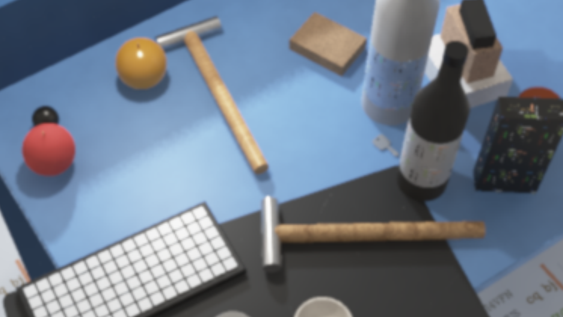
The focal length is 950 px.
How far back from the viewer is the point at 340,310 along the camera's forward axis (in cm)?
131.3

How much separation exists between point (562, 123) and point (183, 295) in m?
0.564

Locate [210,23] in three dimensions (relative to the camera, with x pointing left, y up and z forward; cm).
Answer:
(11.9, 22.5, 159.1)

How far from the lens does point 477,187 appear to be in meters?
1.439

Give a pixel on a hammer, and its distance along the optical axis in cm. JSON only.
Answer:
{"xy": [350, 233], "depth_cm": 137.5}

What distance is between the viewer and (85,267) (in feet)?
4.398

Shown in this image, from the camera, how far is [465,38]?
1.462m

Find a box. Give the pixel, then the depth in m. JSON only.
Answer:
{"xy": [328, 44], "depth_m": 1.570}

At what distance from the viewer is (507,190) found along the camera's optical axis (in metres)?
1.442

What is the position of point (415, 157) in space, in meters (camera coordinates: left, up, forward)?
(-0.188, 0.001, 1.355)

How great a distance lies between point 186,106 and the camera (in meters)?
1.526

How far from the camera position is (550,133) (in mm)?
1319

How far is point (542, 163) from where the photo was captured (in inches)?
54.32
